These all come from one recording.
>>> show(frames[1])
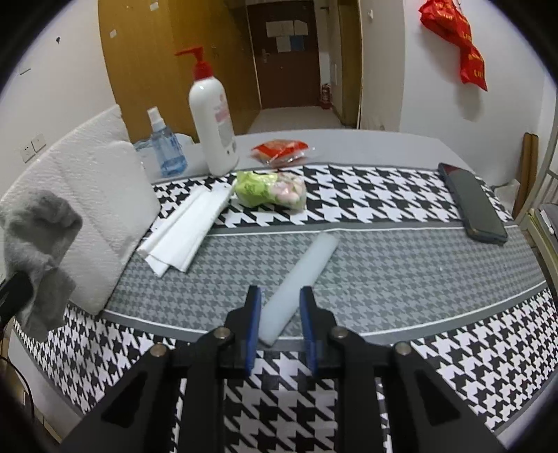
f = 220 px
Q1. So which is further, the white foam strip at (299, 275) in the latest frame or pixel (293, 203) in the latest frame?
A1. pixel (293, 203) in the latest frame

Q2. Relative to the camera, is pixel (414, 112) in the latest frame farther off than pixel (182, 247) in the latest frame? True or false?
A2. True

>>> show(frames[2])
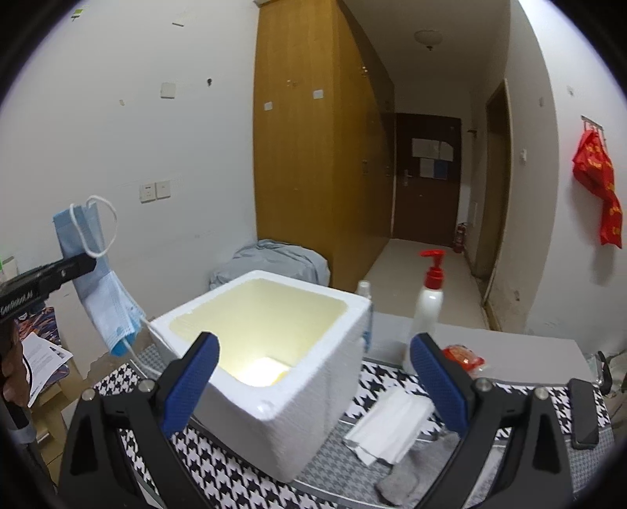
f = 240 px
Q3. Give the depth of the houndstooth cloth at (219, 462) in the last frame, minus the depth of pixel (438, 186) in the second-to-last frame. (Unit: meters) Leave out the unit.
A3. -0.042

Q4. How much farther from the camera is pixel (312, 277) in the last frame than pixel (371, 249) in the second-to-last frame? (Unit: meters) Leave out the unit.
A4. 1.199

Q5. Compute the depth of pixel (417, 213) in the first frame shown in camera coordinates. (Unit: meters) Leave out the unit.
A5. 0.210

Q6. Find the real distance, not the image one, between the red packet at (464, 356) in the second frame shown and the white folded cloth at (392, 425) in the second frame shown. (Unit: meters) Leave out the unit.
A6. 0.181

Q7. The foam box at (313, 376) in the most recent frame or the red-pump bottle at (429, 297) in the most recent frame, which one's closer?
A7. foam box

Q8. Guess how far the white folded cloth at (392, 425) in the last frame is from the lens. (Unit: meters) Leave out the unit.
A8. 0.245

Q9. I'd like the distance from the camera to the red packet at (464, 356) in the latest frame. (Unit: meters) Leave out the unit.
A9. 0.326

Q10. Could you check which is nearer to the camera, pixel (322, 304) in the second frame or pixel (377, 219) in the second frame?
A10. pixel (322, 304) in the second frame

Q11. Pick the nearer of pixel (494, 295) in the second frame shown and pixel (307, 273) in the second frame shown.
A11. pixel (307, 273) in the second frame shown

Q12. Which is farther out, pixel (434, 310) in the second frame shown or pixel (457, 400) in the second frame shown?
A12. pixel (434, 310) in the second frame shown

